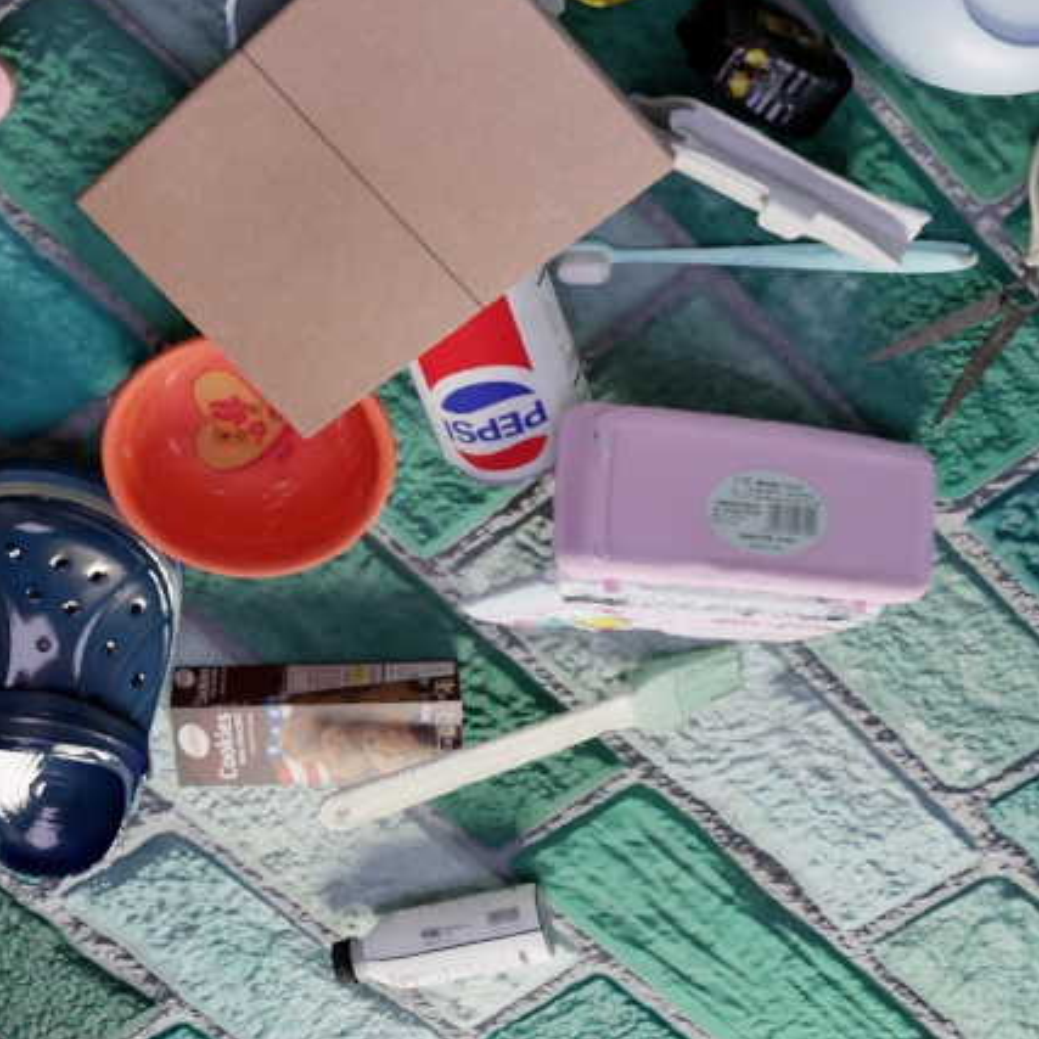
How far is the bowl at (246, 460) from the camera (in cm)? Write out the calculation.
Opposite edges: (101, 458), (396, 458)
True size parallel to the image plane ≈ 13.2 cm
Apparent size = 396 − 101 = 295 px
Focal length ≈ 2230 px
Depth = focal length × true size ÷ apparent size = 2230 × 13.2 ÷ 295 = 99.8 cm
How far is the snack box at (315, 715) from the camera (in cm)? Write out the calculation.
Opposite edges: (171, 726), (463, 722)
True size parallel to the image plane ≈ 14.4 cm
Apparent size = √((463 − 171)² + (726 − 722)²) = 292 px
Depth = focal length × true size ÷ apparent size = 2230 × 14.4 ÷ 292 = 110.0 cm
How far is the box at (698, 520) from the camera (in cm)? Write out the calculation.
Opposite edges: (463, 610), (932, 464)
True size parallel to the image plane ≈ 21.8 cm
Apparent size = √((932 − 463)² + (610 − 464)²) = 491 px
Depth = focal length × true size ÷ apparent size = 2230 × 21.8 ÷ 491 = 99.0 cm
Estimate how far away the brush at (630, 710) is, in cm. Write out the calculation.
Opposite edges: (329, 830), (741, 658)
True size parallel to the image plane ≈ 21.6 cm
Apparent size = √((741 − 329)² + (830 − 658)²) = 446 px
Depth = focal length × true size ÷ apparent size = 2230 × 21.6 ÷ 446 = 108.0 cm
